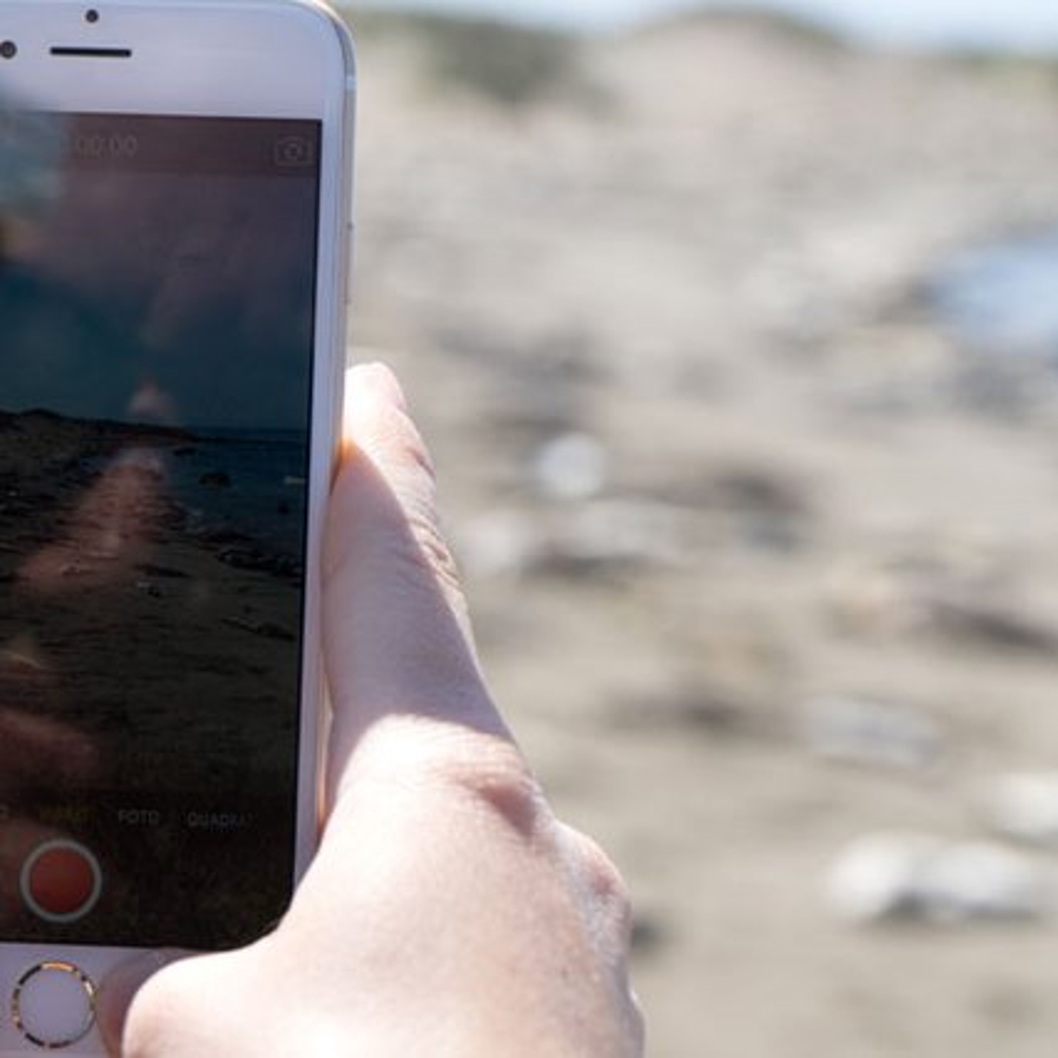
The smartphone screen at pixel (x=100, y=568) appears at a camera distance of 0.439m.
